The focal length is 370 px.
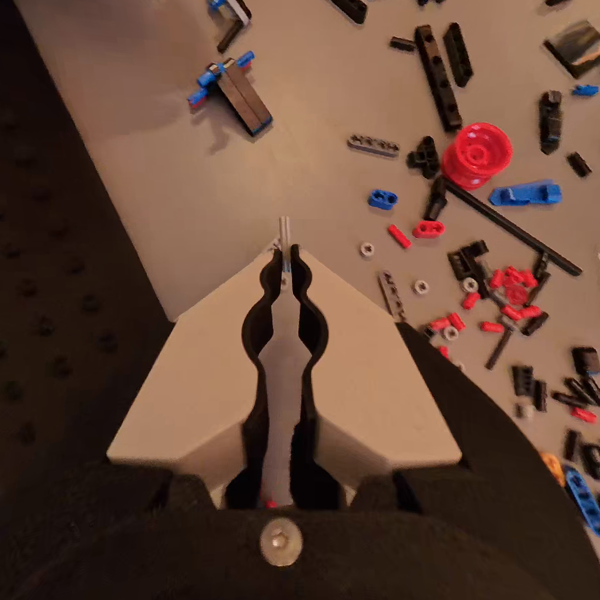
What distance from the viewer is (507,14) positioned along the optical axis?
0.237 metres

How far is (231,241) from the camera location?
0.203 m

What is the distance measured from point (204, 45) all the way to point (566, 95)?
227mm

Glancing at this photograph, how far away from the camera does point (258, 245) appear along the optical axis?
20.4cm

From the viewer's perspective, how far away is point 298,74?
22.1cm

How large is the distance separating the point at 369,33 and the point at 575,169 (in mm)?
150

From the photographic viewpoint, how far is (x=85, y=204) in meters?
0.184

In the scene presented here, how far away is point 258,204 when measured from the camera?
8.18 inches

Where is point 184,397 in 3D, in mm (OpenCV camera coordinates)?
(-24, 19, 74)

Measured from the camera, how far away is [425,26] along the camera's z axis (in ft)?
0.732

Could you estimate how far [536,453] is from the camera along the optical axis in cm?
6.8

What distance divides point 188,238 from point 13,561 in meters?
0.170

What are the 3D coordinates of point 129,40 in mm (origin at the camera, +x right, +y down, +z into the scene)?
(-106, -160, 215)

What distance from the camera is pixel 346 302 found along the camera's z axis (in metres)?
0.103

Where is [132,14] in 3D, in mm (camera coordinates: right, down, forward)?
(-106, -179, 218)
